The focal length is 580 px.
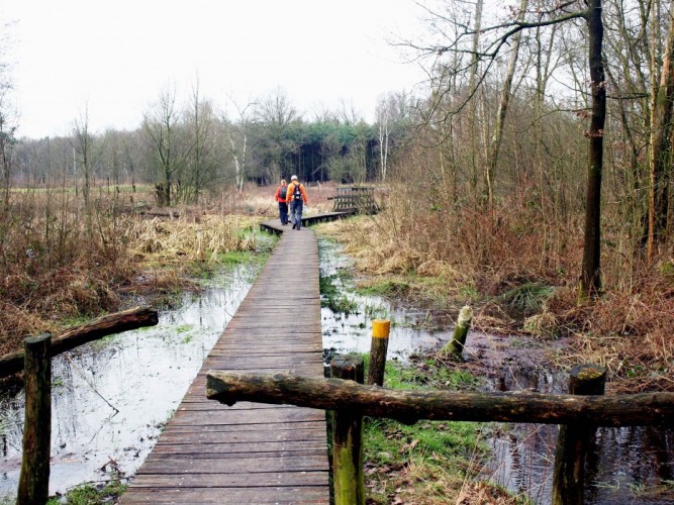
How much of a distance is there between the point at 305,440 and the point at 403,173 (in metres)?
12.4

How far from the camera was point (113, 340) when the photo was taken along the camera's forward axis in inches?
352

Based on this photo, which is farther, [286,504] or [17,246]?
[17,246]

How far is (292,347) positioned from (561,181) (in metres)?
7.30

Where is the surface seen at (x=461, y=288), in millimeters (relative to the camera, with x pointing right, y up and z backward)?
(2482, -716, -11620)

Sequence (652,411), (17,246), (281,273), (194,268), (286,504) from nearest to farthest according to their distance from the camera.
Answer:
1. (652,411)
2. (286,504)
3. (17,246)
4. (281,273)
5. (194,268)

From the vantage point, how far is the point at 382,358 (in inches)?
188

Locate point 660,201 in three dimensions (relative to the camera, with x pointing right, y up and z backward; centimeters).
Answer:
(470, 74, -846)

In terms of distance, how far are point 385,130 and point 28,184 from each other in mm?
39425

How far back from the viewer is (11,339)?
7.67 m

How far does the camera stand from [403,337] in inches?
352

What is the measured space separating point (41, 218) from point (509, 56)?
1056 centimetres

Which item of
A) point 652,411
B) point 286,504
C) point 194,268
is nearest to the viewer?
point 652,411

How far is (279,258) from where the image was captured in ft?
47.6

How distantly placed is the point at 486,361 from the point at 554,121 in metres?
7.19

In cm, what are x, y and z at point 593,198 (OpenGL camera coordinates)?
(351, 74, -795)

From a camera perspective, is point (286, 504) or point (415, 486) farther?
point (415, 486)

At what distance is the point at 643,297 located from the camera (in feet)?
25.4

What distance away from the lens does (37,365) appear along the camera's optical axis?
3.75 meters

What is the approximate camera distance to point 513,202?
1274 centimetres

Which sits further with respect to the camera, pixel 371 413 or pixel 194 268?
pixel 194 268

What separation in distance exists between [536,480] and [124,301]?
833cm

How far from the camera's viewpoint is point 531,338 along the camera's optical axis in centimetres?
844
